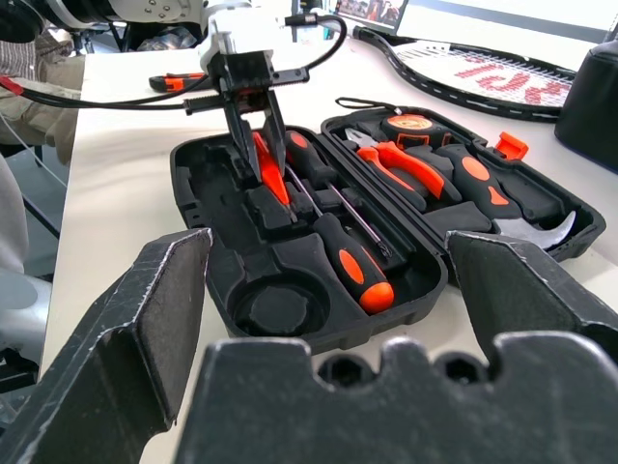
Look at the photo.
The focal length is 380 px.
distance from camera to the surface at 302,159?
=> ~33.8 cm
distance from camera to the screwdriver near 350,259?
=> ~24.3 cm
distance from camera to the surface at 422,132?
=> ~37.9 cm
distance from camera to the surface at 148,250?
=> ~7.6 cm
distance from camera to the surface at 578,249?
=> ~25.7 cm
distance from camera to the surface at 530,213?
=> ~29.1 cm
